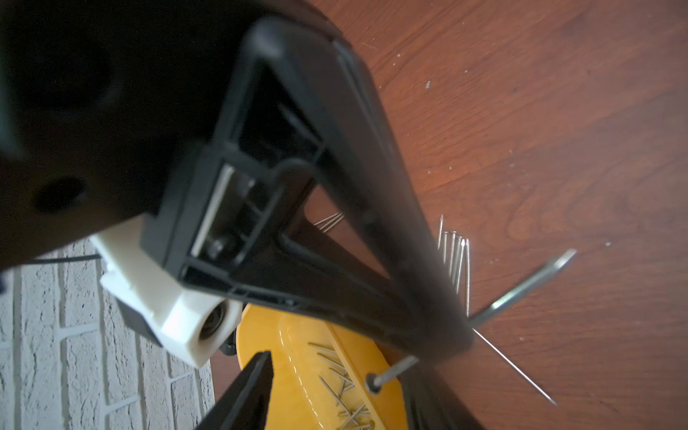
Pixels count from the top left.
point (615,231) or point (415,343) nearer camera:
Point (415,343).
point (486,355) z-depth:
19.9 centimeters.
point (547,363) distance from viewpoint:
17.5 centimeters.
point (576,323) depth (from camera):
16.5 centimeters.
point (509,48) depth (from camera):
18.5 centimeters.
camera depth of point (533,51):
17.7 centimeters.
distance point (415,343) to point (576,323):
17.3 centimeters.
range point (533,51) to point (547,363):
21.4 centimeters.
